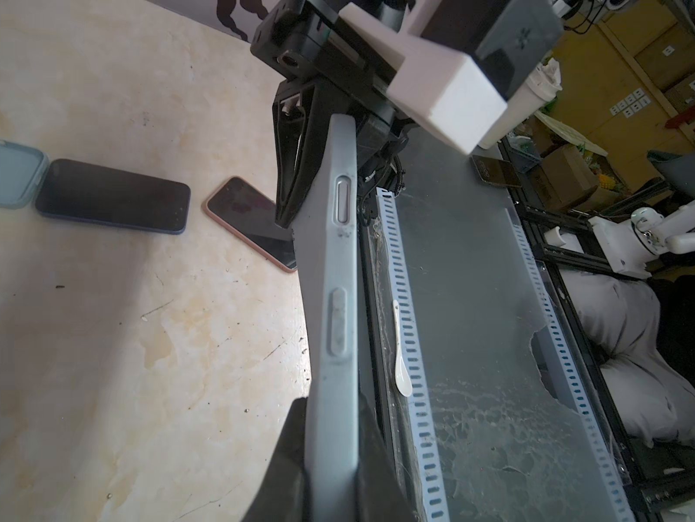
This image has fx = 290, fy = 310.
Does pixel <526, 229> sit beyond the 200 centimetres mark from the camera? No
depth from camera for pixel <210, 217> Roughly 38.0 centimetres.
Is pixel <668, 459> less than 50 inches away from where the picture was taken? Yes
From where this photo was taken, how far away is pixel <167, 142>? That's 39.3 centimetres.
